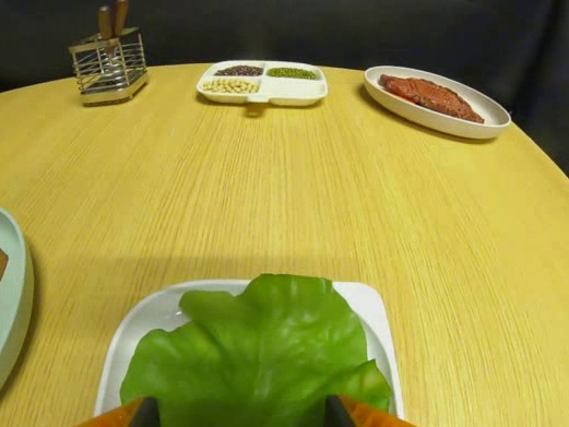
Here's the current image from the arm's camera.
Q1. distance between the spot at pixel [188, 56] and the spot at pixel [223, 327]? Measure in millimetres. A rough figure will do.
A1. Approximately 605 mm.

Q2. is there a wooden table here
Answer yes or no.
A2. Yes.

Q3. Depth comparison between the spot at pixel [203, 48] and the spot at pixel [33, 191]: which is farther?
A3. The spot at pixel [203, 48].

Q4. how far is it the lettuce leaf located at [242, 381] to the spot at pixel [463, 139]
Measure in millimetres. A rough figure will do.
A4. Approximately 401 mm.

